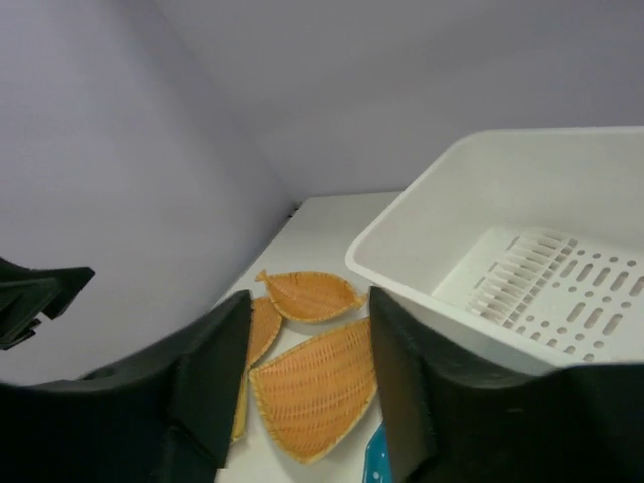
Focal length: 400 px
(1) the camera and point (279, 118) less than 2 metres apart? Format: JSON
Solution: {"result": true}
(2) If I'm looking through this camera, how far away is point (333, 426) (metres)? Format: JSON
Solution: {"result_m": 0.482}
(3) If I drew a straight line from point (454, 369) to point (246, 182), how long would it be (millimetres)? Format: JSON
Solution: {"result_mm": 1002}
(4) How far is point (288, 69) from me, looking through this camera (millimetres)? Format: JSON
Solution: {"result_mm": 808}
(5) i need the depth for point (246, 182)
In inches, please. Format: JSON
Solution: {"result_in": 40.7}
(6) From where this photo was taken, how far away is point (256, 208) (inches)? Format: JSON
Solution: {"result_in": 41.7}
